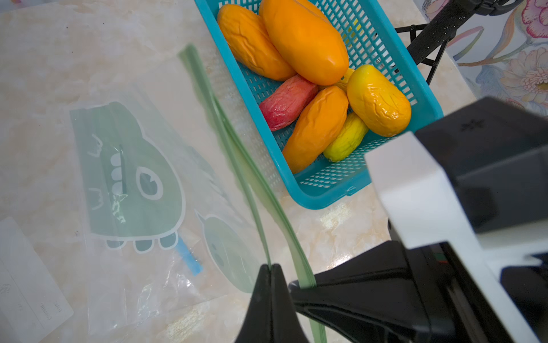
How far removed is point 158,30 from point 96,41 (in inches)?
3.55

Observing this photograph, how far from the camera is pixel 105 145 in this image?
27.0cm

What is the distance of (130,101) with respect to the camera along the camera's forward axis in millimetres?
288

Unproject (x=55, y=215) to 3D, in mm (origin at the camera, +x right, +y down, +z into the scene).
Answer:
(-274, 58, 243)

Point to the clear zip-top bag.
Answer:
(134, 178)

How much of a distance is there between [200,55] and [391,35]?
30.4cm

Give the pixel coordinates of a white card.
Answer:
(26, 276)

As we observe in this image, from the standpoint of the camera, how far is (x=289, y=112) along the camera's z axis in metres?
0.286

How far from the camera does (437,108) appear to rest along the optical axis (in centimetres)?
27.4

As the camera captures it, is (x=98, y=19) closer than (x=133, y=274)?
No

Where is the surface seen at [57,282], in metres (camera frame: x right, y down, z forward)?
(-0.257, 0.131, 0.231)

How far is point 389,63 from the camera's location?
29.9 centimetres

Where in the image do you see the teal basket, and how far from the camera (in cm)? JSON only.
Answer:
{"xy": [326, 199], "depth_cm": 21.3}

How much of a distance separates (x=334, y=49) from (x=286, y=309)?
0.910ft

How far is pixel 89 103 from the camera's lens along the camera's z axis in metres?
0.277

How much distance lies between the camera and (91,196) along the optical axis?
0.255m

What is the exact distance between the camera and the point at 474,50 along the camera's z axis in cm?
48.8

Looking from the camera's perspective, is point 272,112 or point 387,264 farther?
point 272,112

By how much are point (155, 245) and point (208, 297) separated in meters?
0.096

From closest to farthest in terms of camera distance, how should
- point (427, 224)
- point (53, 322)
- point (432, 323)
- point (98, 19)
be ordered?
point (427, 224) < point (432, 323) < point (53, 322) < point (98, 19)
